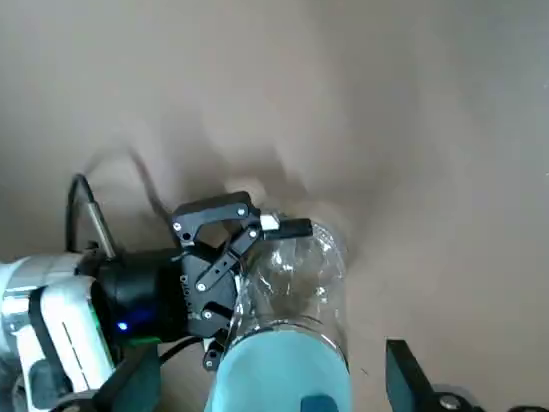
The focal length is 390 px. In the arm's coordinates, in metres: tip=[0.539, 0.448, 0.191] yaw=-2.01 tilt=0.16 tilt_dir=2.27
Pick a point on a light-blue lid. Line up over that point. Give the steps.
Light-blue lid: at (276, 394)
Spot straight below the gripper: (298, 235)
Error right in the picture ≈ 0.001 m
Error up in the picture ≈ -0.015 m
Picture right, in the arm's axes = (cos(yaw), sin(yaw)) = (cos(-2.01), sin(-2.01)) = (-0.425, -0.905)
Picture up, in the arm's axes = (-sin(yaw), cos(yaw)) = (0.905, -0.425)
Move = error right · picture right + error up · picture up = 0.001 · (-0.425, -0.905) + (-0.015) · (0.905, -0.425) = (-0.014, 0.005) m
New position = tip + move = (0.539, 0.448) + (-0.014, 0.005) = (0.525, 0.453) m
Length of the move = √((-0.014)² + 0.005²) = 0.015 m
Lined up to begin with (within 0.02 m)? 0.015 < 0.02, so yes
